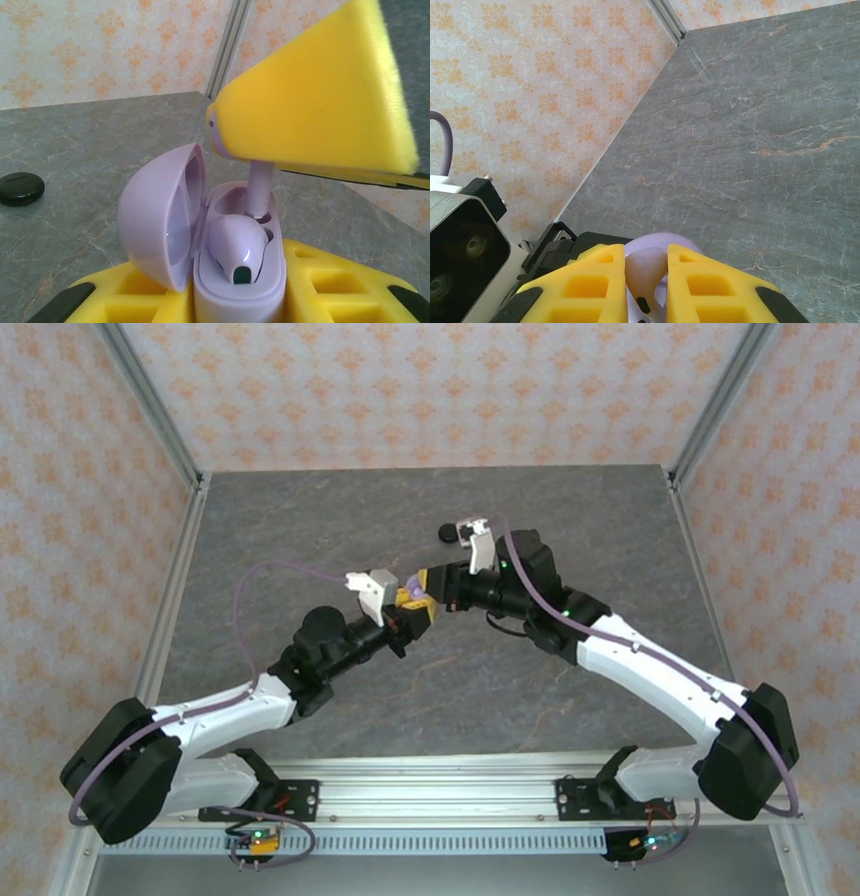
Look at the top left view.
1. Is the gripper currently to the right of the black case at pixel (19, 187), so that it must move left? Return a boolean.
True
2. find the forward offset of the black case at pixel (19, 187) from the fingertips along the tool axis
8.4 in
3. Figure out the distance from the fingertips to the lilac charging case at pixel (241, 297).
1.5 in
